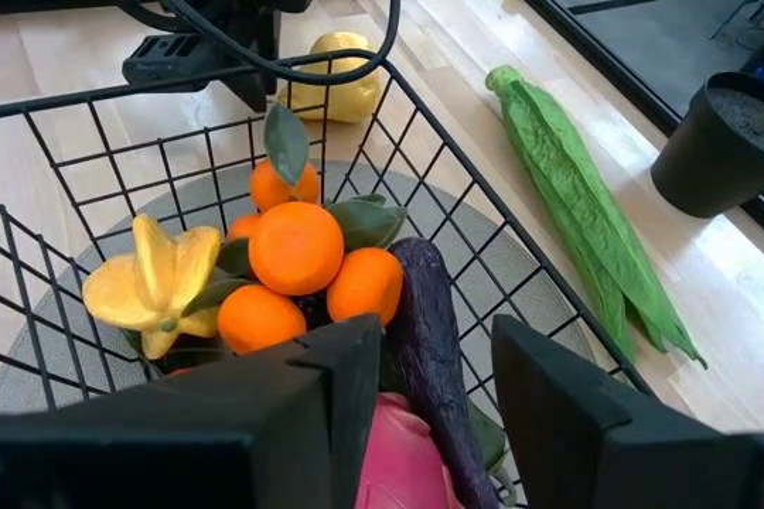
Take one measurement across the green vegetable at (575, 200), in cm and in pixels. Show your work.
Physical size ≈ 30.1 cm
Edge pixels: (502, 66), (656, 348)
Size in pixels = √((656 - 502)² + (348 - 66)²) = 321 px
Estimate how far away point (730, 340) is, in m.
0.390
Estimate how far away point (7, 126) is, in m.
0.342
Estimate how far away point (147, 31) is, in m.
0.431
